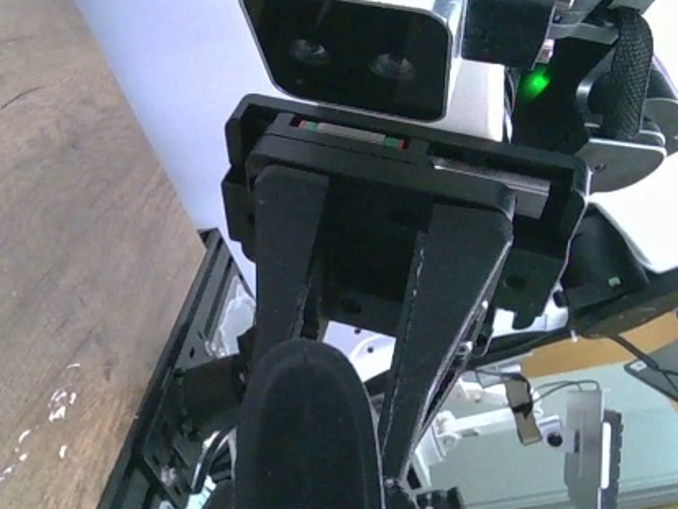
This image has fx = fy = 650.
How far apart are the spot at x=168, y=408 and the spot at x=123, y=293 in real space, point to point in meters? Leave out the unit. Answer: 0.108
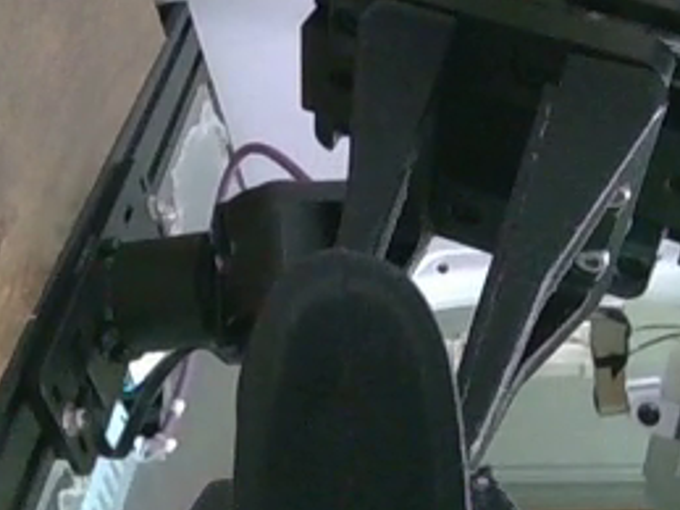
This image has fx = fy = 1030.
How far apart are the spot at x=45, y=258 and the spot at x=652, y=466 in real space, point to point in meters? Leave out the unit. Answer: 0.813
